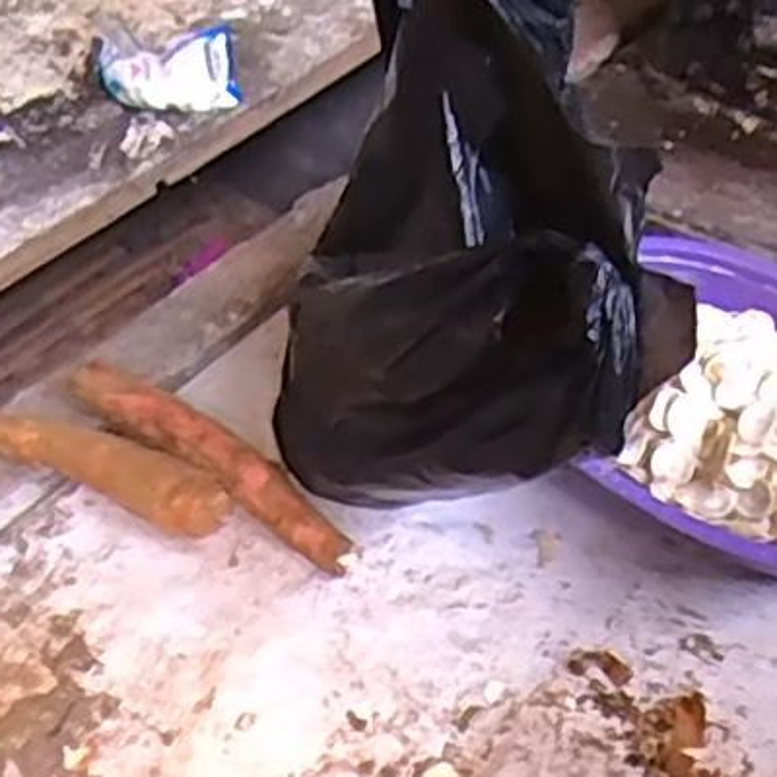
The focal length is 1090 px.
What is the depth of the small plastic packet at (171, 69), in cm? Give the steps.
Endpoints: (94, 69), (236, 68)
Actual span ≈ 12.6 cm
Span in pixels = √((236 − 94)² + (69 − 68)²) = 142 px
Distance from the camera = focal length × actual span ÷ span in pixels = 1090 × 12.6 ÷ 142 = 96.7 cm
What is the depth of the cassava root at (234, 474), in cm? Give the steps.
Endpoints: (80, 366), (352, 552)
Actual span ≈ 21.5 cm
Span in pixels = √((352 − 80)² + (552 − 366)²) = 330 px
Distance from the camera = focal length × actual span ÷ span in pixels = 1090 × 21.5 ÷ 330 = 71.0 cm
